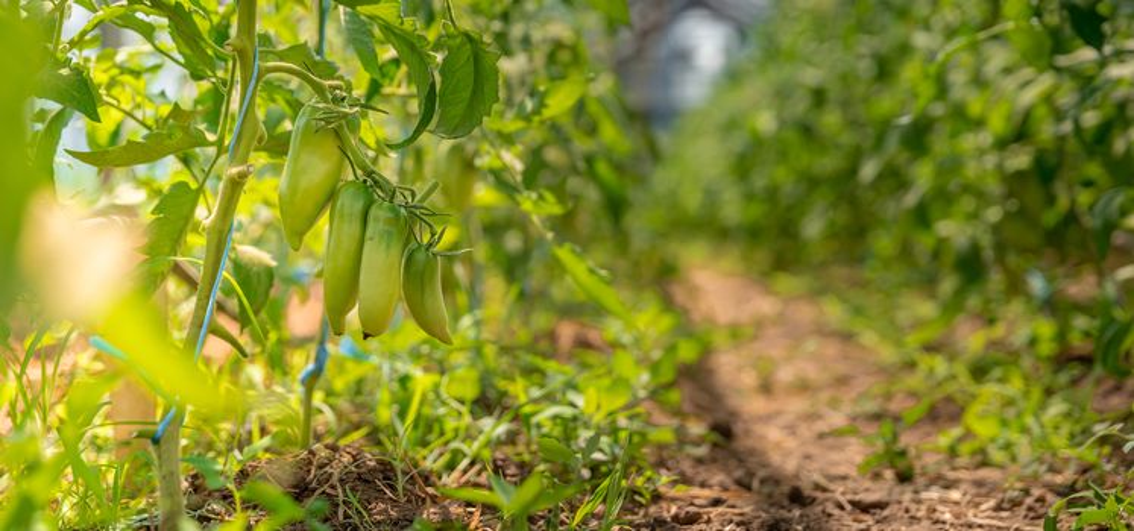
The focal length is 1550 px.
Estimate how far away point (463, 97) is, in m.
0.98
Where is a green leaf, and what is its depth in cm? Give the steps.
Pixel: (146, 147)
Edges: (72, 155), (207, 135)
Apparent span = sqrt((207 - 72)^2 + (155 - 135)^2) = 136 px
True span: about 8.6 cm
Depth = focal length * true span / apparent span = 1550 * 8.6 / 136 = 98.0 cm
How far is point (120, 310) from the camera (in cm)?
74.1
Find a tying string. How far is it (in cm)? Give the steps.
Pixel: (223, 252)
Edges: (157, 443), (257, 46)
Apparent span = sqrt((257 - 157)^2 + (443 - 46)^2) = 409 px
True span: about 24.1 cm
Depth = focal length * true span / apparent span = 1550 * 24.1 / 409 = 91.3 cm
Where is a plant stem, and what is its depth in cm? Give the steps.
Pixel: (307, 413)
Edges: (304, 449), (311, 375)
Apparent span = sqrt((311 - 304)^2 + (449 - 375)^2) = 74 px
True span: about 5.7 cm
Depth = focal length * true span / apparent span = 1550 * 5.7 / 74 = 119.4 cm
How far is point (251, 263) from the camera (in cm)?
108.1
